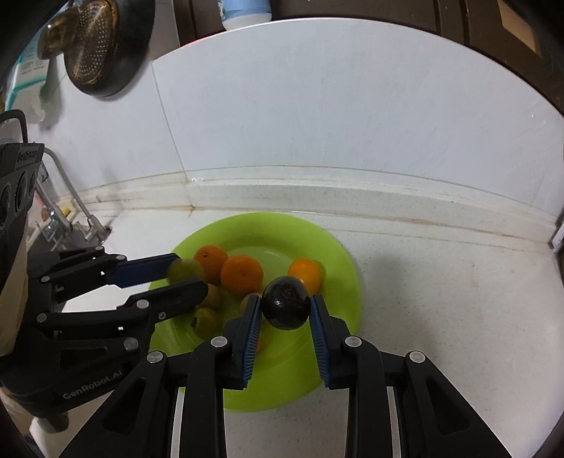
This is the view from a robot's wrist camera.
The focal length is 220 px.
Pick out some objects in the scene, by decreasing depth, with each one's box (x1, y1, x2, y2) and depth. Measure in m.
- orange fruit: [194, 245, 228, 285], 0.200 m
- orange fruit: [287, 258, 323, 296], 0.184 m
- orange fruit: [220, 254, 263, 297], 0.183 m
- green plate: [150, 213, 361, 411], 0.145 m

